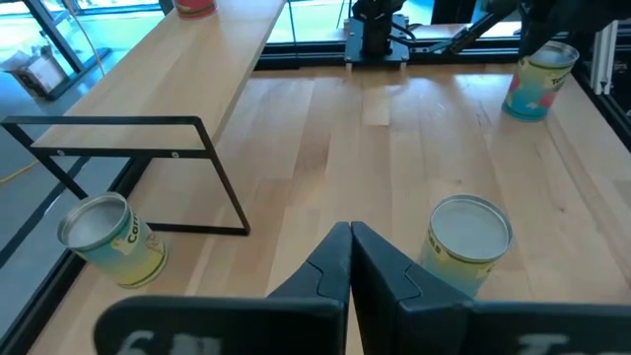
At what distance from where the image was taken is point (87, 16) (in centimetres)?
332.2

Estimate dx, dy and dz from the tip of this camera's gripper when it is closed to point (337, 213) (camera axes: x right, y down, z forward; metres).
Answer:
(0.015, 0.024, 0.307)

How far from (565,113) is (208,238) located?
1.877 ft

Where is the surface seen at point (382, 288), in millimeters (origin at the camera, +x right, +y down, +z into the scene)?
(14, 23, 69)

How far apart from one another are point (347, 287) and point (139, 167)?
0.520m

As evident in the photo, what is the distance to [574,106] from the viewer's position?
514mm

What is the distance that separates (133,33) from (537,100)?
3.498 metres

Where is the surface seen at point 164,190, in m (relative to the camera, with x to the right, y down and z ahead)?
(-0.228, 0.015, 0.472)

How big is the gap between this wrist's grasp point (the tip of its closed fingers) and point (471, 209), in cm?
22.6

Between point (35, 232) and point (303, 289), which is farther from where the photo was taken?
point (35, 232)

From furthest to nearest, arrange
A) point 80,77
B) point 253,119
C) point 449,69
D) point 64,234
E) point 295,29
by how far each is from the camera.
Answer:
point 80,77 > point 295,29 > point 449,69 > point 253,119 > point 64,234

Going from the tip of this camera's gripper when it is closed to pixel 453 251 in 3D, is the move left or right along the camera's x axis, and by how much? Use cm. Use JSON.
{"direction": "right", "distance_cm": 10.2}

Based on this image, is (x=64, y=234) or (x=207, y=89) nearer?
(x=64, y=234)

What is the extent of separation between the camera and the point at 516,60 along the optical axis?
60.6 centimetres

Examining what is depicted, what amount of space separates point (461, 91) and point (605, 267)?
344 millimetres

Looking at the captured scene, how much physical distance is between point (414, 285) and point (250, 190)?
0.409 metres

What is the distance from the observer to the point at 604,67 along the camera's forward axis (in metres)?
0.527

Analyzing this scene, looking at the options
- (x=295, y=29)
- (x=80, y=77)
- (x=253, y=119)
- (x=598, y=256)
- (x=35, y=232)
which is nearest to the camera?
(x=598, y=256)

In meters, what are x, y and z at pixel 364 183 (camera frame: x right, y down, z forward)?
(0.064, 0.004, 0.446)

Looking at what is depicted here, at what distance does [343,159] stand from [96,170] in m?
0.356

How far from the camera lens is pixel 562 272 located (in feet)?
1.111

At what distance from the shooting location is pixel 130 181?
477 mm

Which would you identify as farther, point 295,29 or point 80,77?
point 80,77

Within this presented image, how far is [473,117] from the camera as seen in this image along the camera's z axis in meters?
0.517

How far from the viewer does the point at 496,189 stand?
41.8 cm

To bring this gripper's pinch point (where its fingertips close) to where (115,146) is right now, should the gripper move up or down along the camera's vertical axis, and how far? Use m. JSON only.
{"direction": "up", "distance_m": 0.053}

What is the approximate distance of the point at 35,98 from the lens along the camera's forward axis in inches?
93.62
